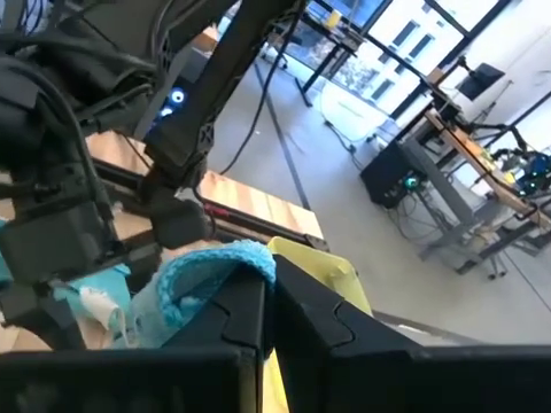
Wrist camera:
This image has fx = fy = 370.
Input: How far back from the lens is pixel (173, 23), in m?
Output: 0.271 meters
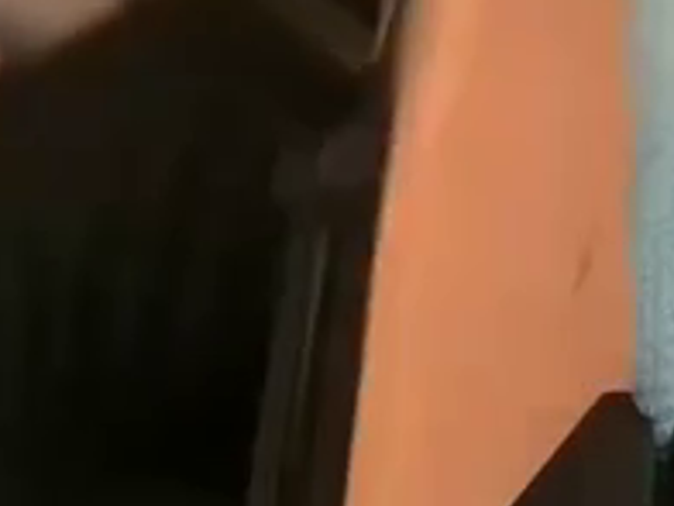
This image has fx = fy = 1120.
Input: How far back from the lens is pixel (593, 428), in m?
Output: 0.095 meters
